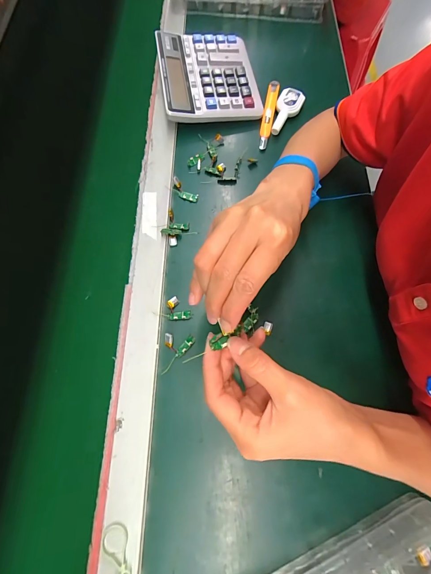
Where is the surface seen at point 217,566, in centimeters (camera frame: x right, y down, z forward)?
(0.3, 26.3, 32.6)

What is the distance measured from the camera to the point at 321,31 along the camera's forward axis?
19.64 inches

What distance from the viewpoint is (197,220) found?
407 mm

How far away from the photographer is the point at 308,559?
32.2 centimetres

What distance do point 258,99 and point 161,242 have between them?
276mm

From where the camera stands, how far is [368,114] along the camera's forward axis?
0.284m

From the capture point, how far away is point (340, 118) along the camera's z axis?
12.76 inches

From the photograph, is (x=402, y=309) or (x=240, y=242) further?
(x=402, y=309)

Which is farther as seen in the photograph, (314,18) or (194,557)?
(314,18)

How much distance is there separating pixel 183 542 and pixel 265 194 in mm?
346

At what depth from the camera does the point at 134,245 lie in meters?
0.405

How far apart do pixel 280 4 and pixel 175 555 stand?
81.6 cm

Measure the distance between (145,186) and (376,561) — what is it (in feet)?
1.582

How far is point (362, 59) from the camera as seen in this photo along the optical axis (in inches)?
34.81

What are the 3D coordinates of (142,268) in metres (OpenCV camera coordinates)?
(-0.096, -0.031, 0.397)

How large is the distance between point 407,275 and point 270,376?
0.178m

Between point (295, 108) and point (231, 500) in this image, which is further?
point (295, 108)

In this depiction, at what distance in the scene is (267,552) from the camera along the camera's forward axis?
1.079 ft

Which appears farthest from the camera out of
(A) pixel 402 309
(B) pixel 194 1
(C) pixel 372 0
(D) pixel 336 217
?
(C) pixel 372 0

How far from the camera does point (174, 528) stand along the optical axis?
33.2 centimetres

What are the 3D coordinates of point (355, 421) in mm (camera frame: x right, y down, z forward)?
(102, 93, 223)

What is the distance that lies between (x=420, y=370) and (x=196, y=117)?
1.396ft

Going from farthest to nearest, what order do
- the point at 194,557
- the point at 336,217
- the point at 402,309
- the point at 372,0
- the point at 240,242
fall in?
the point at 372,0, the point at 336,217, the point at 194,557, the point at 402,309, the point at 240,242
